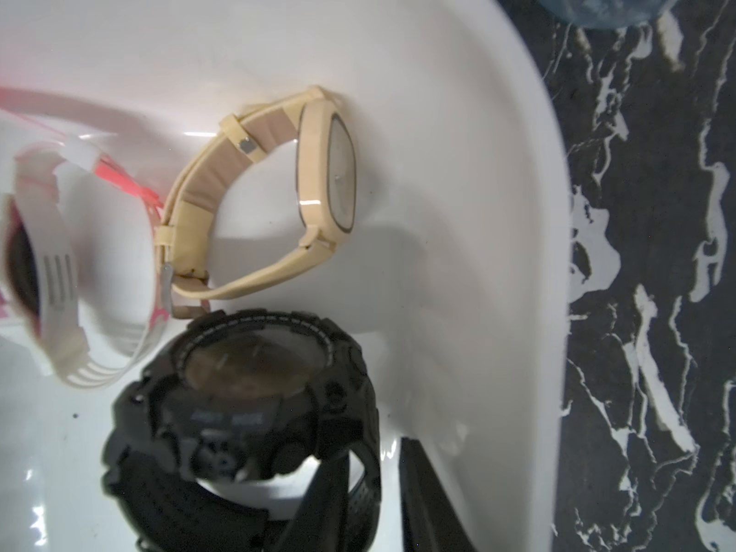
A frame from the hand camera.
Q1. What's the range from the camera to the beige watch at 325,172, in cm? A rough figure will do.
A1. 8 centimeters.

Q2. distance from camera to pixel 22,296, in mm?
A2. 91 millimeters.

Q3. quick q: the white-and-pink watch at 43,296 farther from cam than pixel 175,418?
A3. Yes.

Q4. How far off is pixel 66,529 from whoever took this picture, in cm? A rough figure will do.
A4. 12 centimeters.

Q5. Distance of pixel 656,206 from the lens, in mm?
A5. 129 millimeters.

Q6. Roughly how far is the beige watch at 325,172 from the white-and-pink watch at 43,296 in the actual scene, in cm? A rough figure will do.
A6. 9 centimeters.

